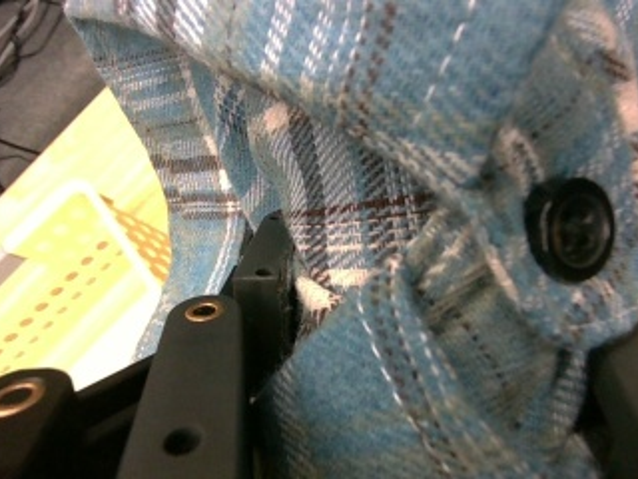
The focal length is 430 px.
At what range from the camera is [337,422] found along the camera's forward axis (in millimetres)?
62

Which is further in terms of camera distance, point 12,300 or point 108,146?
point 108,146

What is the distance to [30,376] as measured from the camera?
0.067 m

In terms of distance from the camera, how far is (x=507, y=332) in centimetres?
5.8

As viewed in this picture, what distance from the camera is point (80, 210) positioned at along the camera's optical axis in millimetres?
282

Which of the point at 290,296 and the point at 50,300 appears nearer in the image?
the point at 290,296

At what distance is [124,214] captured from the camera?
0.287 m

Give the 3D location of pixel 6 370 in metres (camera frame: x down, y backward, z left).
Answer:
(0.093, -0.323, 0.222)

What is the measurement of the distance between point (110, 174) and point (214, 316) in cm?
34.8

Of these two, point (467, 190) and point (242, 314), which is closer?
point (467, 190)

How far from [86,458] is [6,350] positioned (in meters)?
0.310

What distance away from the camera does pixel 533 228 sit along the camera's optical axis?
0.056m

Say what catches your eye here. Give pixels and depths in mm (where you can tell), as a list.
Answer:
- cloth (405,180)
- dark button (573,228): 56 mm
- basket (76,262): 307 mm

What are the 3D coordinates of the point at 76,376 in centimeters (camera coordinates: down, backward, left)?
(10.1, -33.0, 17.8)

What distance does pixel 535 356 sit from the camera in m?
0.060

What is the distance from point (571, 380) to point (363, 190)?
0.043 metres

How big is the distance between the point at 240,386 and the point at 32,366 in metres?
0.346

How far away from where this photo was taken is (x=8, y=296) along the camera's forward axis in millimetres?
292
